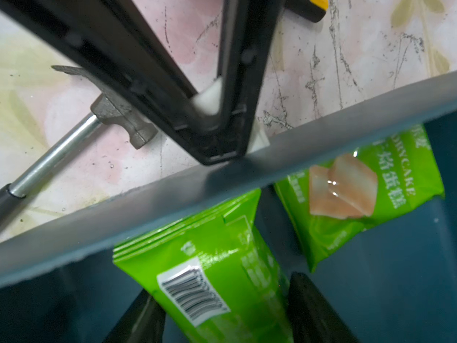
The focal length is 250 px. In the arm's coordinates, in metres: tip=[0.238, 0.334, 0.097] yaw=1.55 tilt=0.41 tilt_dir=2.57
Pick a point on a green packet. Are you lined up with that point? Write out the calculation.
Green packet: at (213, 287)
Spot straight below the gripper: (227, 289)
Offset right in the picture ≈ -0.008 m
Offset up in the picture ≈ 0.013 m
Picture right, in the arm's axes = (cos(yaw), sin(yaw)) = (cos(1.55), sin(1.55)) = (0.021, 1.000)
Picture up, in the arm's axes = (-sin(yaw), cos(yaw)) = (-1.000, 0.021)
Move = offset right * picture right + offset up * picture up = -0.008 * (0.021, 1.000) + 0.013 * (-1.000, 0.021) = (-0.013, -0.008) m
Goal = tip + move = (0.238, 0.334) + (-0.013, -0.008) = (0.225, 0.326) m
Distance to move = sqrt((-0.013)^2 + (-0.008)^2) = 0.015 m
Lined up (within 0.02 m)? 0.015 < 0.02, so yes
